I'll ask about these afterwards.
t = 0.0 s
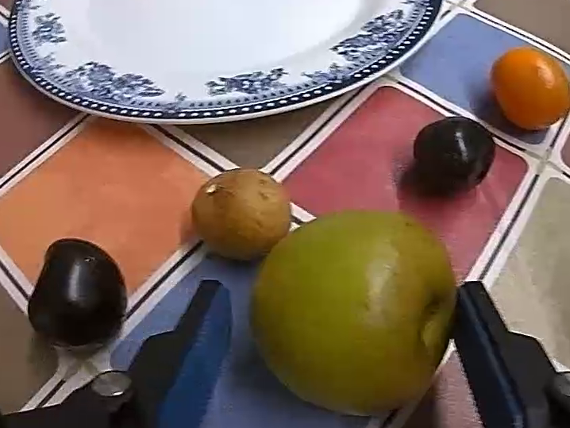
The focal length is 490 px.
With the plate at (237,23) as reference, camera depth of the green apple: closer.
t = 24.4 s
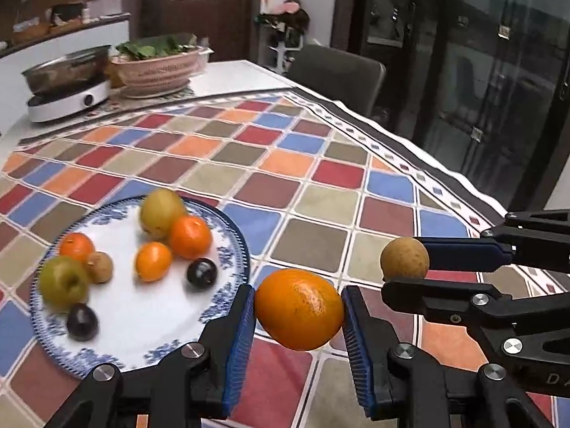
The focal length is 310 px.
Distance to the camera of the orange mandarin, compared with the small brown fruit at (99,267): closer.
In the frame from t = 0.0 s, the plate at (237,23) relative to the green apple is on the left.
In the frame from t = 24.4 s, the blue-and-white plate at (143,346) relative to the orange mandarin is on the left.
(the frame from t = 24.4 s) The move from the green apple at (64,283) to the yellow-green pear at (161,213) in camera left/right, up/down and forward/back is 0.06 m right, 0.05 m up and 0.07 m forward.
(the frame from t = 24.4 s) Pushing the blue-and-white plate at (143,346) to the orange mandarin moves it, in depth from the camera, closer
